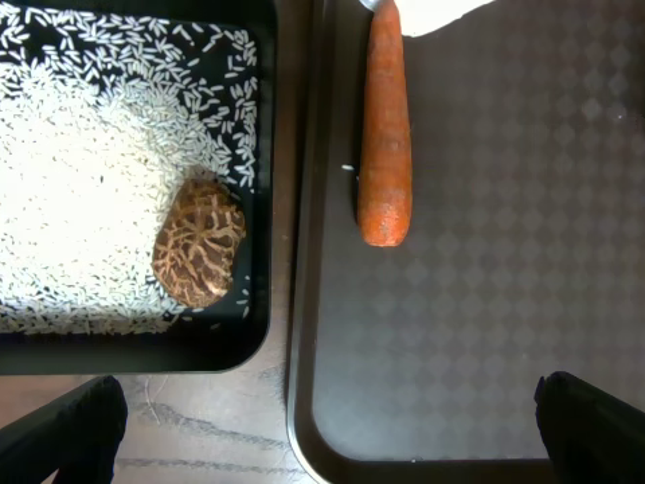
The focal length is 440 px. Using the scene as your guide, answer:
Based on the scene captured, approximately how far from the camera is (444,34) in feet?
0.827

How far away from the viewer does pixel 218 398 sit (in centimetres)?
24.0

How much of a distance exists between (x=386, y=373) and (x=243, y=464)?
0.094 meters

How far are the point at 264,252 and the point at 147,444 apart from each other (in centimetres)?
12.1

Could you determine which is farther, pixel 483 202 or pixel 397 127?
pixel 483 202

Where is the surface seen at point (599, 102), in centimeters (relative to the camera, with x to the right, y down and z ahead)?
(17.3, -8.7, 26.5)

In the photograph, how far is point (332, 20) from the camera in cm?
24.2

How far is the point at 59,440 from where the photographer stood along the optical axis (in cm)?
7.4

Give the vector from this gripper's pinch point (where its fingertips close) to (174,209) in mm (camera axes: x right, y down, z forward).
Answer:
(-75, -50, 124)

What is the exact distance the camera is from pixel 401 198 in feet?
0.733

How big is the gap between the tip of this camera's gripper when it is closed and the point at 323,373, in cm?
15.6

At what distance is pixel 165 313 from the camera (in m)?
0.235

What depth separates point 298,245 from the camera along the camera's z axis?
0.790 feet

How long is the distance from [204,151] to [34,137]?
0.085 m

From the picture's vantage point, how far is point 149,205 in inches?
9.12

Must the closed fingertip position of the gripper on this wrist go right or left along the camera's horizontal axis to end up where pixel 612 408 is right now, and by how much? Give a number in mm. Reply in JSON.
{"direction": "right", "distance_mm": 49}

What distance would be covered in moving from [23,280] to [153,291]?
0.065 metres

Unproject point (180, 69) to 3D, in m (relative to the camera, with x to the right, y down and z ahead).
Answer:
(-0.075, -0.092, 0.234)

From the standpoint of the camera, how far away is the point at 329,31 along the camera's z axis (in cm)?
24.3

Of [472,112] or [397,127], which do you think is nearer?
[397,127]

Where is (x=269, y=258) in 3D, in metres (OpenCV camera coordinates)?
(-0.028, 0.009, 0.232)

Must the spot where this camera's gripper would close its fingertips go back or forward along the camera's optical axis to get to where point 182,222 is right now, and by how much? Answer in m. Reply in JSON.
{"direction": "forward", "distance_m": 0.118}

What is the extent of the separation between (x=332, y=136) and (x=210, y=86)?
71 mm

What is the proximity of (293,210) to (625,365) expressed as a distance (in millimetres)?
232
